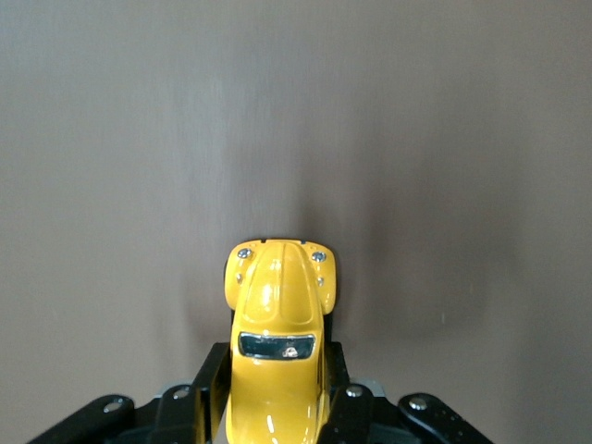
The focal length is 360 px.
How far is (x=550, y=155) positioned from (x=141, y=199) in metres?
0.18

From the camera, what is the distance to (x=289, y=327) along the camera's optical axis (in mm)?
135

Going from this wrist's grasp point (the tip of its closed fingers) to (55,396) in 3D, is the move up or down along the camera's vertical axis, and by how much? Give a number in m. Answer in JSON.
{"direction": "down", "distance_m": 0.020}

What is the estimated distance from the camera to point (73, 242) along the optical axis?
16.3 centimetres

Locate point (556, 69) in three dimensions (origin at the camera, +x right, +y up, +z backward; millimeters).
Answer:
(110, 67, -152)

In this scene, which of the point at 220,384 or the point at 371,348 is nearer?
the point at 220,384

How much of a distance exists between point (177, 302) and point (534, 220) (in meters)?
0.17

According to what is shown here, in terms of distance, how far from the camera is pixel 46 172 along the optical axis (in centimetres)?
15.9

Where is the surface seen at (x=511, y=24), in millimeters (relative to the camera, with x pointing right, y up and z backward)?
(90, 85, -150)

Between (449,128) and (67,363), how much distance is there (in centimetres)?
20.7

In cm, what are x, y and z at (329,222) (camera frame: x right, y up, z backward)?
(1.4, 0.2, -16.0)

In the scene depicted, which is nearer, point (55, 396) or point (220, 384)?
point (220, 384)

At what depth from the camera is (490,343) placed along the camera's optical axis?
16.6 cm

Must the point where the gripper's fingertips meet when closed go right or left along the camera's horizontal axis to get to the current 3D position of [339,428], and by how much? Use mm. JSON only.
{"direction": "right", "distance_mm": 21}

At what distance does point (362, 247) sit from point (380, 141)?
4.7 cm

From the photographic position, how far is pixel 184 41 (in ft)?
0.50

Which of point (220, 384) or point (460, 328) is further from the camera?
point (460, 328)

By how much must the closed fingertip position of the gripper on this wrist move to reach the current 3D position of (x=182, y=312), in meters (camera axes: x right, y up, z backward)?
(-0.044, 0.022, -0.002)

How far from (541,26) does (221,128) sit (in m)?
0.14

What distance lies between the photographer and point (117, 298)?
165 mm

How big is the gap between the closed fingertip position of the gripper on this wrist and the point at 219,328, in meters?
0.03

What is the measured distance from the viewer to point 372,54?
152mm

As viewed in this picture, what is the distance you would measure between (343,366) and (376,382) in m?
0.04

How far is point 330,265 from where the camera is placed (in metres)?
0.15

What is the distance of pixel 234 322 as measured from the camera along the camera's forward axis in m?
0.14
